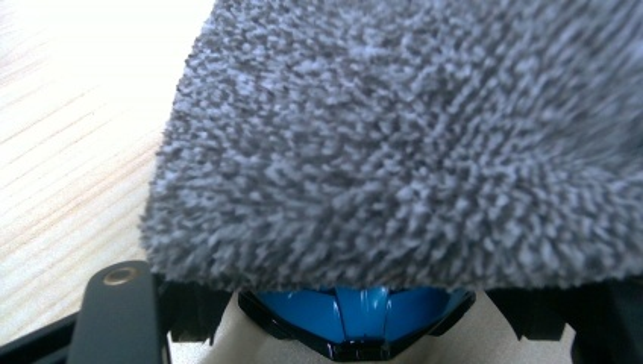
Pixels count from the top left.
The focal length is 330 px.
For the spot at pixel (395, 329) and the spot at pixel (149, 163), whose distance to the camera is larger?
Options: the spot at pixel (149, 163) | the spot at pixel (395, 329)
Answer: the spot at pixel (149, 163)
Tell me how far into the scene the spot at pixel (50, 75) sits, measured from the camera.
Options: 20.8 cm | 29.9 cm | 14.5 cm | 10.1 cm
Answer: 14.5 cm
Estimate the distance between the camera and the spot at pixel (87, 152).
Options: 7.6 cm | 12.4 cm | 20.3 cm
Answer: 12.4 cm
